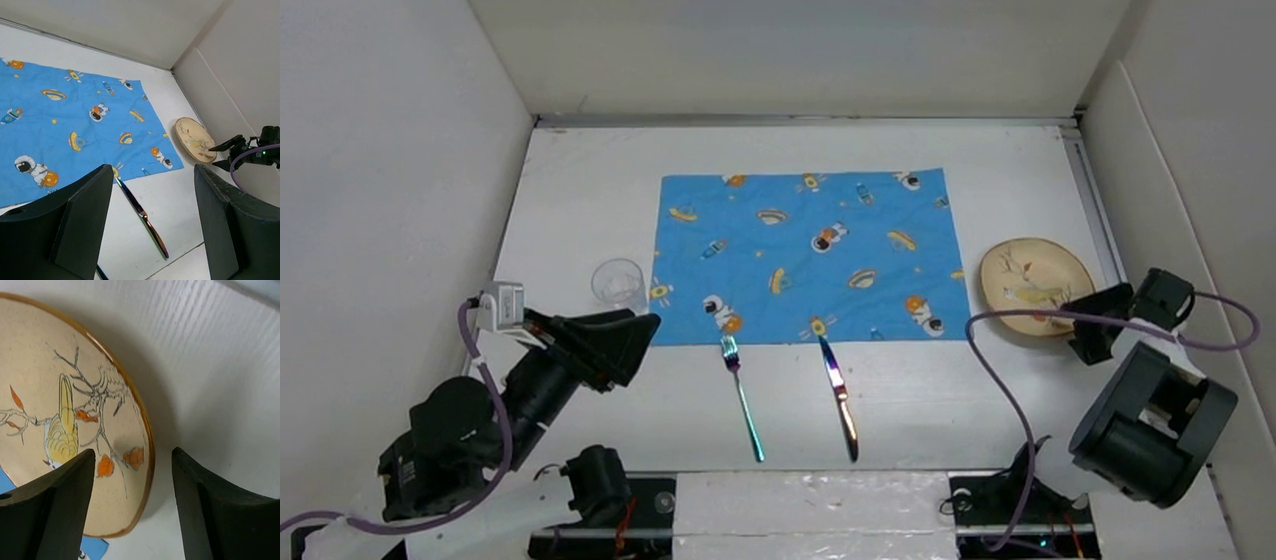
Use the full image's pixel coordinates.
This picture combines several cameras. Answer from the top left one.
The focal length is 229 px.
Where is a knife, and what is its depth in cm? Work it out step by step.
Pixel: (142, 218)
Edge pixels: (117, 175), (168, 257)
Apparent span = √((168 − 117)² + (257 − 175)²) = 97 px
Physical span ≈ 21.9 cm
Distance from the camera = focal length × physical span / apparent span = 229 × 21.9 / 97 = 51.7 cm
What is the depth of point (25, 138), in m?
0.46
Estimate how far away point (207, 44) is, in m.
1.01
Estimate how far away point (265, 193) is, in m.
0.87
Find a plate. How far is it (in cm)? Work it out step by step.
Pixel: (196, 138)
Edge pixels: (180, 117), (211, 162)
Apparent span = √((211 − 180)² + (162 − 117)²) = 55 px
Physical span ≈ 19.9 cm
Distance from the camera = focal length × physical span / apparent span = 229 × 19.9 / 55 = 82.9 cm
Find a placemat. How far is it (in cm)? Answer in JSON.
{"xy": [60, 128], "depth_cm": 52.1}
